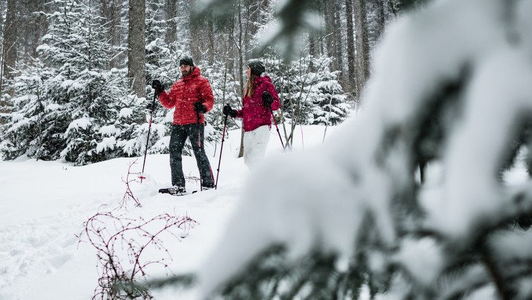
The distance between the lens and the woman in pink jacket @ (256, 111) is 4.9 metres.
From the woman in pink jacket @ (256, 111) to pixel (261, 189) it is 3.6 metres.
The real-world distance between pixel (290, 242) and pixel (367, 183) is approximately 0.4 metres.
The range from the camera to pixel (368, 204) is 1.4 metres.
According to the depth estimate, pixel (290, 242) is 1.4 metres from the camera.
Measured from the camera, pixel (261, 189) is 1.4 metres away.
